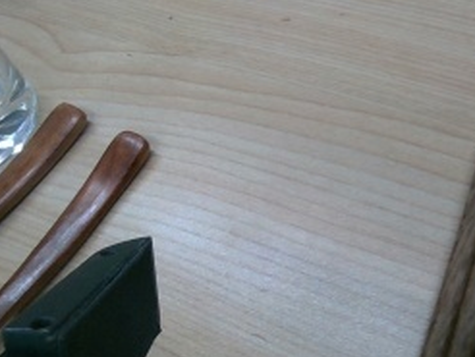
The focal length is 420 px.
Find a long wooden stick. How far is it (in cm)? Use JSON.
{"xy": [126, 157], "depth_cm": 16.0}
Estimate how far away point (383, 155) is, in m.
0.15
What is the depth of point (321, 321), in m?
0.13
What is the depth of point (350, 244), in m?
0.14
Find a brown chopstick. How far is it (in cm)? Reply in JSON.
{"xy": [60, 128], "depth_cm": 17.1}
